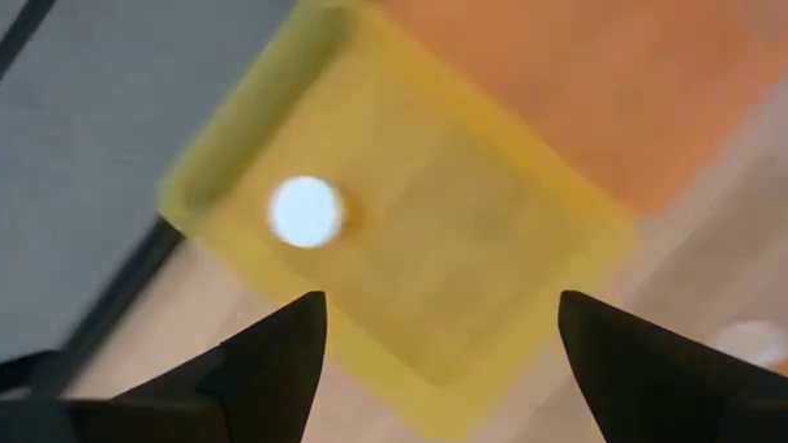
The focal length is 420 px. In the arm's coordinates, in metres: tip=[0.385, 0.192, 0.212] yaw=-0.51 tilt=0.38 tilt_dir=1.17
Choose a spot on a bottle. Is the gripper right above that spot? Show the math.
Bottle: at (308, 213)
Where the gripper would land: (434, 271)
Offset right in the image ≈ -0.079 m
Offset up in the image ≈ 0.039 m
Image right, in the arm's axes = (cos(yaw), sin(yaw)) = (cos(-0.51), sin(-0.51)) = (0.873, -0.488)
Image up, in the arm's axes = (-sin(yaw), cos(yaw)) = (0.488, 0.873)
Move = offset right · image right + offset up · image up = -0.079 · (0.873, -0.488) + 0.039 · (0.488, 0.873) = (-0.050, 0.073) m
Target = tip + move = (0.385, 0.192) + (-0.050, 0.073) = (0.335, 0.265) m
Distance to move = √((-0.050)² + 0.073²) = 0.088 m
Lined up (within 0.02 m)? 0.088 ≥ 0.02, so no
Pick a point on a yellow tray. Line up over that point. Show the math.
Yellow tray: at (417, 248)
Where the gripper would land: (434, 271)
Offset right in the image ≈ -0.013 m
Offset up in the image ≈ 0.017 m
Image right, in the arm's axes = (cos(yaw), sin(yaw)) = (cos(-0.51), sin(-0.51)) = (0.873, -0.488)
Image up, in the arm's axes = (-sin(yaw), cos(yaw)) = (0.488, 0.873)
Move = offset right · image right + offset up · image up = -0.013 · (0.873, -0.488) + 0.017 · (0.488, 0.873) = (-0.003, 0.021) m
Target = tip + move = (0.385, 0.192) + (-0.003, 0.021) = (0.382, 0.213) m
Distance to move = √((-0.003)² + 0.021²) = 0.021 m
Lined up before moving (within 0.02 m)? 0.021 ≥ 0.02, so no
